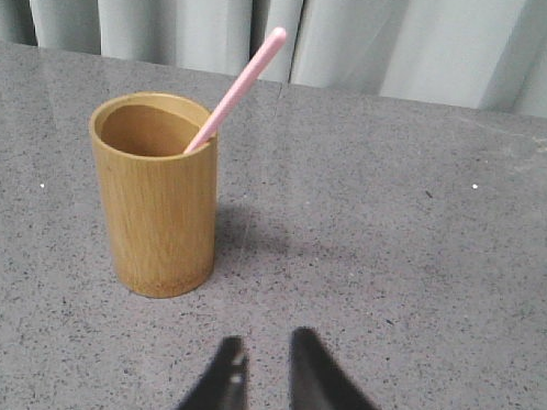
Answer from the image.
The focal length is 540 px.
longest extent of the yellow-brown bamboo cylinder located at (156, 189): 14.7 centimeters
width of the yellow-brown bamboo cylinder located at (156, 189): 7.6 centimeters
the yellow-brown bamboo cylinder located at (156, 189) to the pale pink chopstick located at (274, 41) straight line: 11.7 centimeters
